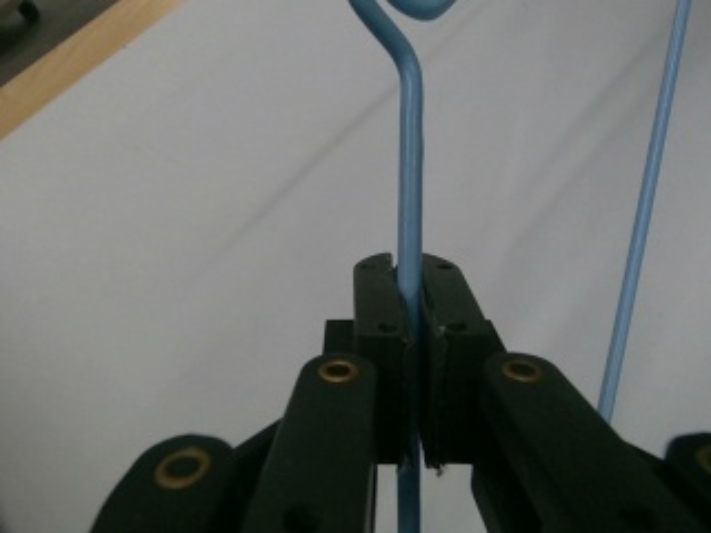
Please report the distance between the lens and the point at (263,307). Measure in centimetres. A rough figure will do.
Maybe 24 centimetres.

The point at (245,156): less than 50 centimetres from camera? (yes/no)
yes

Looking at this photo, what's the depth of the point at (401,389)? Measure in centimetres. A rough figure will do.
Looks like 8 centimetres.

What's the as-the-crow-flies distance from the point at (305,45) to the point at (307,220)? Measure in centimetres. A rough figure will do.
Best guess: 14 centimetres.

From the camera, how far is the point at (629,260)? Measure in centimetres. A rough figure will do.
Maybe 22 centimetres.

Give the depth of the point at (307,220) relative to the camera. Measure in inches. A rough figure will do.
Roughly 10 inches.

